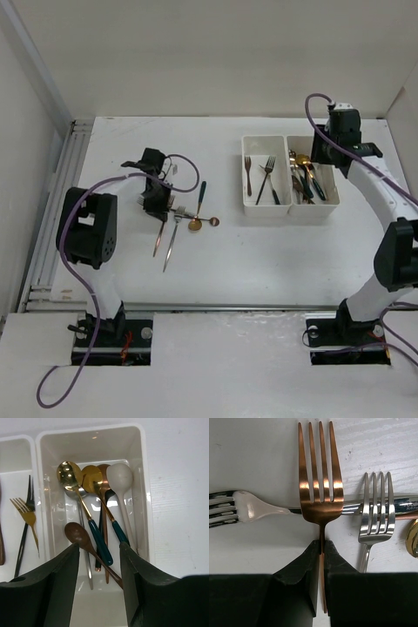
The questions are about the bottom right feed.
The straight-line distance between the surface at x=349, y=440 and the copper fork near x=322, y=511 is two inches.
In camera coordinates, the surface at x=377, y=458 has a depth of four inches.
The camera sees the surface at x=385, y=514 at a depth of five inches.
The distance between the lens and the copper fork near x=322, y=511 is five inches.
